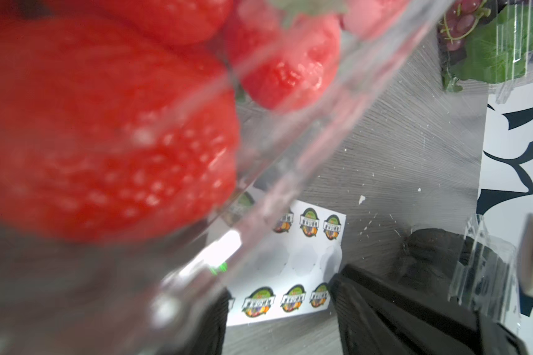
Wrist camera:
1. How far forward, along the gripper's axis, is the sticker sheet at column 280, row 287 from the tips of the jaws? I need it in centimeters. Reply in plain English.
The along-axis distance from the fingertips to the sticker sheet at column 280, row 287 works out to 2.9 centimeters.
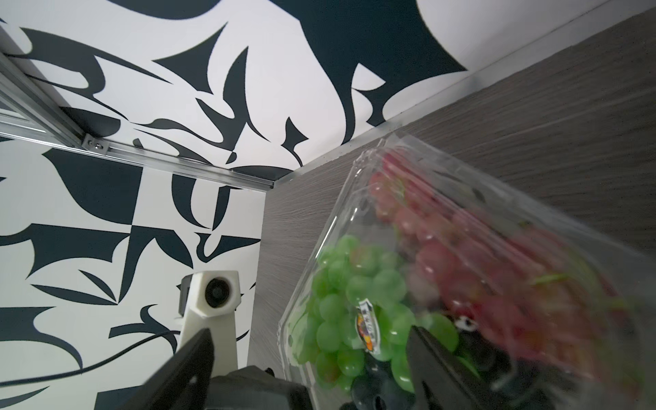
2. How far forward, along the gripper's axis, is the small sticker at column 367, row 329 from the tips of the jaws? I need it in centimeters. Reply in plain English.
The along-axis distance from the fingertips to the small sticker at column 367, row 329 works out to 2.4 centimeters.
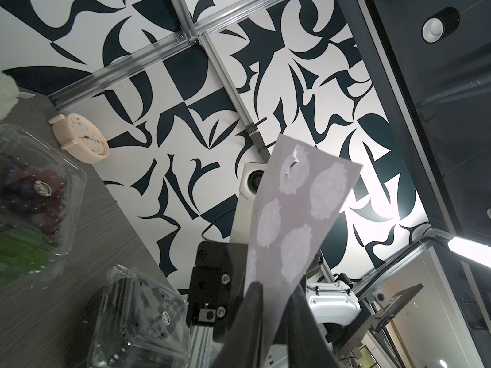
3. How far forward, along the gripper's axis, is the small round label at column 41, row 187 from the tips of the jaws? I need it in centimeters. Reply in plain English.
The along-axis distance from the fingertips to the small round label at column 41, row 187 works out to 20.2 centimeters.
